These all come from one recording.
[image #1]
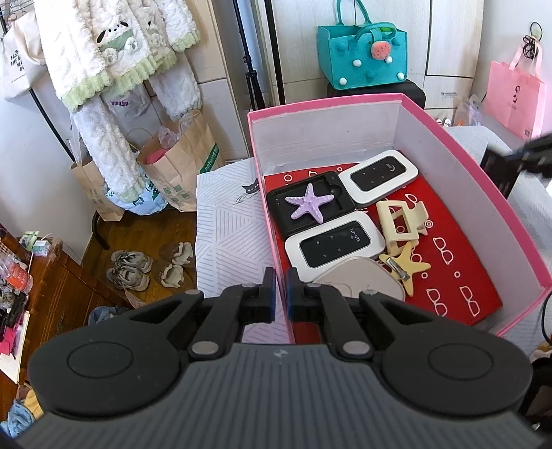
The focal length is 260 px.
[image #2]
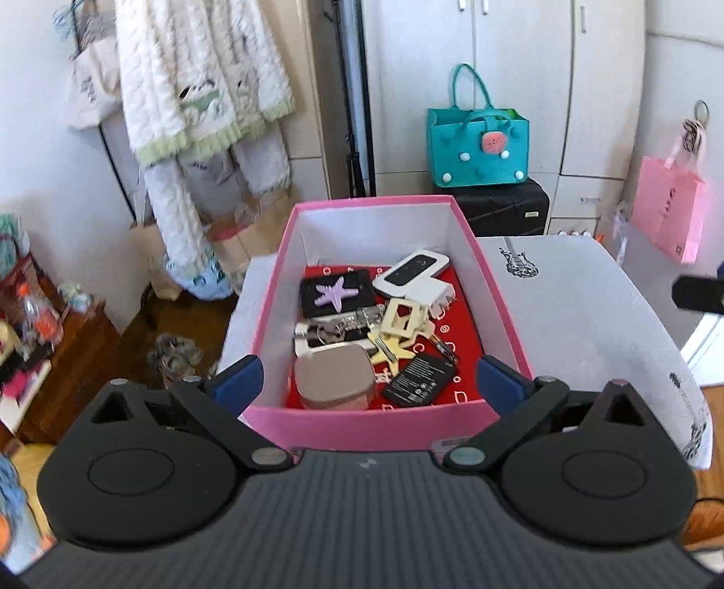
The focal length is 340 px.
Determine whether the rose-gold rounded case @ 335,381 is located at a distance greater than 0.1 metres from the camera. Yes.
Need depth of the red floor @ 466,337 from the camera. 0.335 metres.
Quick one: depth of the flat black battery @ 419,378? 0.303 metres.
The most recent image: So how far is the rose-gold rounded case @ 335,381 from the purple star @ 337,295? 0.129 metres.
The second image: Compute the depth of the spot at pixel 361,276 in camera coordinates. 0.420 metres.
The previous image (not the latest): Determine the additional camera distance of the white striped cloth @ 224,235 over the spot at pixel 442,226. 0.058 metres.
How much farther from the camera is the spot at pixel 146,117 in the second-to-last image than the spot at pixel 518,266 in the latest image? 0.589 metres.
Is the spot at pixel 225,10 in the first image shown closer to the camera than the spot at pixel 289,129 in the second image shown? Yes.
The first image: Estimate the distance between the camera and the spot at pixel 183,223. 1.164 metres.
